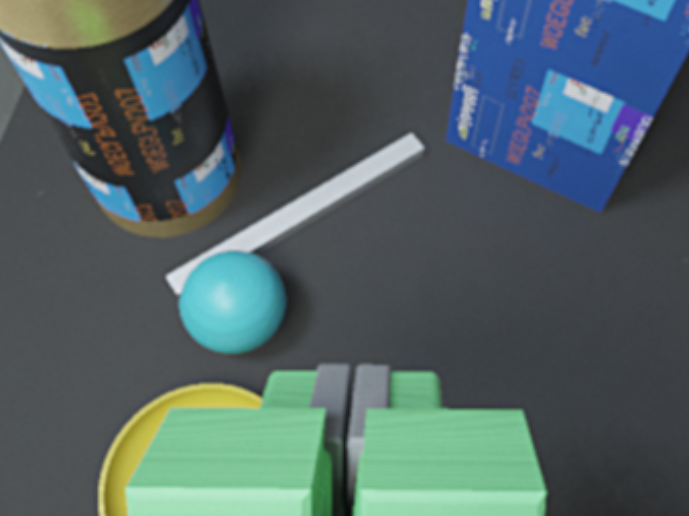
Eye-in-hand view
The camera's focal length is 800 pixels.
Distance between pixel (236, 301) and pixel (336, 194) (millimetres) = 83
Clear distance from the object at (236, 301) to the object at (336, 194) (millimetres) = 6
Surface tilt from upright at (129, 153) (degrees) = 0
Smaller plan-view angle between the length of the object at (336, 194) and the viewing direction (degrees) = 59
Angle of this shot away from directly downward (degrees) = 25
